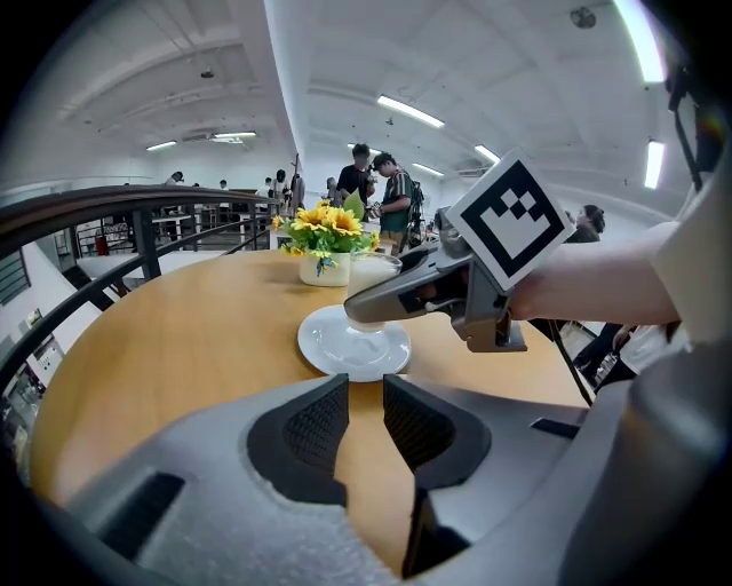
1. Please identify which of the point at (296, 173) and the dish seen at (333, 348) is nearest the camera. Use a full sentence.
Depth-wise, of the point at (296, 173) and the dish seen at (333, 348), the nearer is the dish seen at (333, 348).
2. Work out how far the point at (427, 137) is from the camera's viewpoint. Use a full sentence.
The photo places the point at (427, 137) at a depth of 3.63 metres.
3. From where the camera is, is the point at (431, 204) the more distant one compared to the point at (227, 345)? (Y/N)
Y
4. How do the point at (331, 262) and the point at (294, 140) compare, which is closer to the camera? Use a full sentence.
Of the point at (331, 262) and the point at (294, 140), the lower depth value goes to the point at (331, 262).
